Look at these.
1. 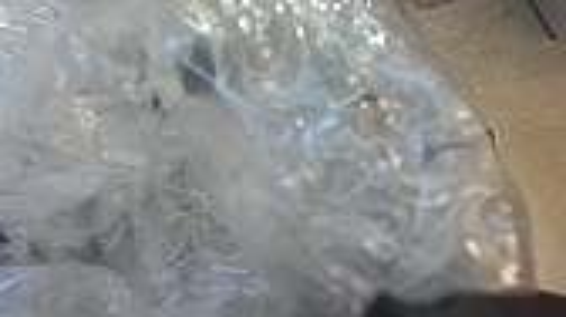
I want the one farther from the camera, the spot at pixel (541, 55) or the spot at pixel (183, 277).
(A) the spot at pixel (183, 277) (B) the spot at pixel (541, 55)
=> B
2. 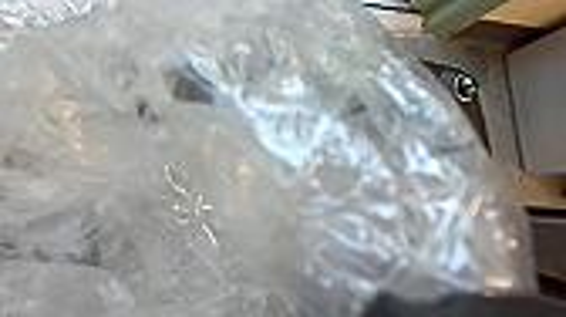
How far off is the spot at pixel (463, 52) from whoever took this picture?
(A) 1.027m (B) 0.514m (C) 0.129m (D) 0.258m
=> A
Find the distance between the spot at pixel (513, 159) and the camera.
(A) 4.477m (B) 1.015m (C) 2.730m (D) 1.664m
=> B
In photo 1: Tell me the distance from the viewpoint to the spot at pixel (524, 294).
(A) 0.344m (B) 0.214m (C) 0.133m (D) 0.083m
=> D
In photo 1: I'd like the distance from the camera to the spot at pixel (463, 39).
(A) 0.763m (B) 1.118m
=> B
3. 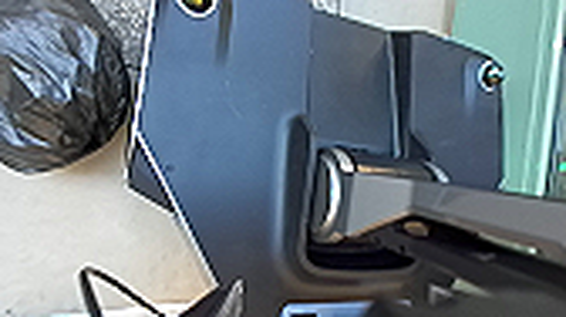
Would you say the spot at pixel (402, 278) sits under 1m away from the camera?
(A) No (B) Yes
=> B
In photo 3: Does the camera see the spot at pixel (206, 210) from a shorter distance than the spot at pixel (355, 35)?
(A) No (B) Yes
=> B
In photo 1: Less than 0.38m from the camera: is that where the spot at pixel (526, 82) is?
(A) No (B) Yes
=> A
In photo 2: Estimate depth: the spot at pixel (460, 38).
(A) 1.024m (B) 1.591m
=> A
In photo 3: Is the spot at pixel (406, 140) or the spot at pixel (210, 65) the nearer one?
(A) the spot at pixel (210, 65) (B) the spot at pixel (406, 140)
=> A
